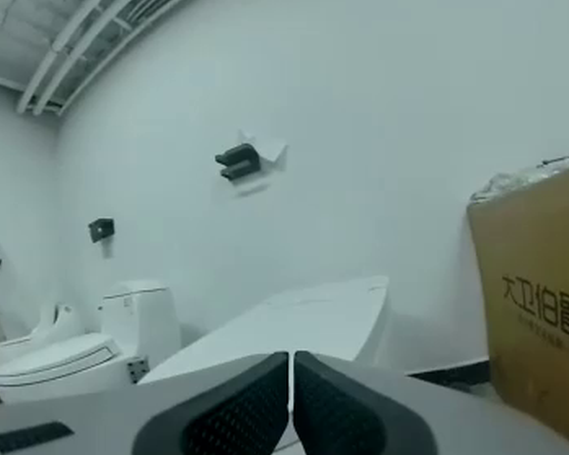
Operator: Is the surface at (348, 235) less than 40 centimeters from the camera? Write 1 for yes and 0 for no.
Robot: 0
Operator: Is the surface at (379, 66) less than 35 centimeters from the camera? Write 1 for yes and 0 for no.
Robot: 0
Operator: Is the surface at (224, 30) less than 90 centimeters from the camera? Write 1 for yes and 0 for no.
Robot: 0
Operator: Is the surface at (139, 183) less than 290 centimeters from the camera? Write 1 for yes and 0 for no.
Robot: 1
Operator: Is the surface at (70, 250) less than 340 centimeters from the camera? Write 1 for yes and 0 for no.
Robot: 1
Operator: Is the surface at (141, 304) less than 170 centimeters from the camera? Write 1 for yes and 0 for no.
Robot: 1
